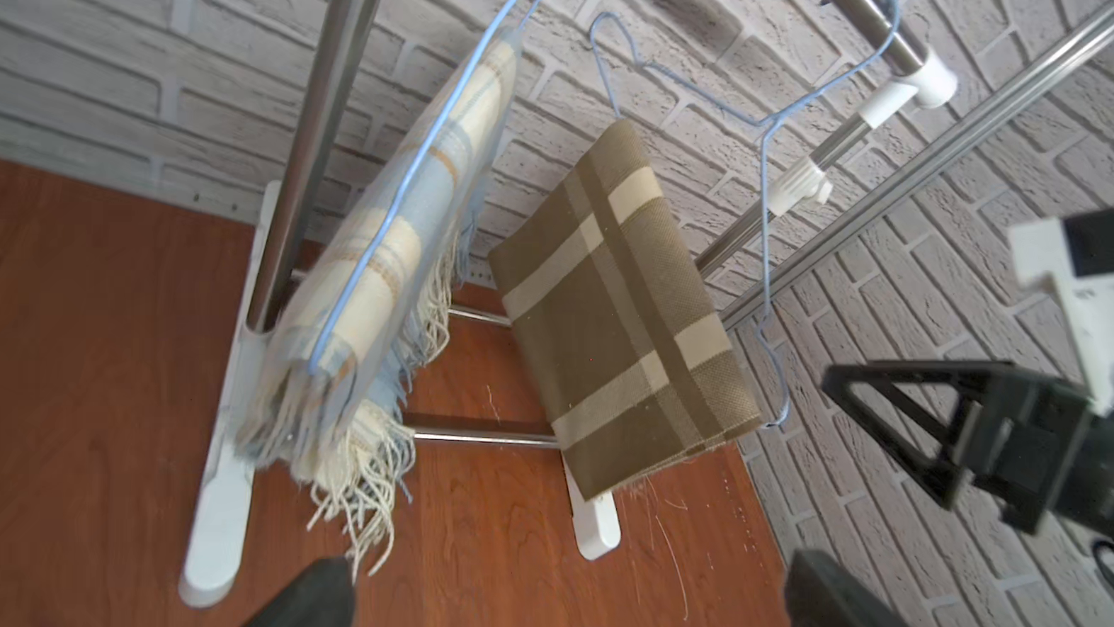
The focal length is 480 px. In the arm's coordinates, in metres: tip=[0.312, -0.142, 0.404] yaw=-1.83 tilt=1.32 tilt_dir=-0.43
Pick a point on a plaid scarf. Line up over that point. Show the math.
Plaid scarf: pixel (619, 335)
Where the gripper would land: below the image
Offset right in the image ~ 0.168 m
Offset up in the image ~ 0.269 m
Image right, in the arm's axes = (cos(yaw), sin(yaw)) = (cos(-1.83), sin(-1.83)) = (-0.256, -0.967)
Image up, in the arm's axes = (-sin(yaw), cos(yaw)) = (0.967, -0.256)
Move = offset right * image right + offset up * image up = 0.168 * (-0.256, -0.967) + 0.269 * (0.967, -0.256) = (0.217, -0.231) m
New position = tip + move = (0.312, -0.142) + (0.217, -0.231) = (0.529, -0.373) m
Distance to move = sqrt(0.217**2 + (-0.231)**2) = 0.317 m
Lined up before moving (within 0.02 m)? 0.317 >= 0.02, so no
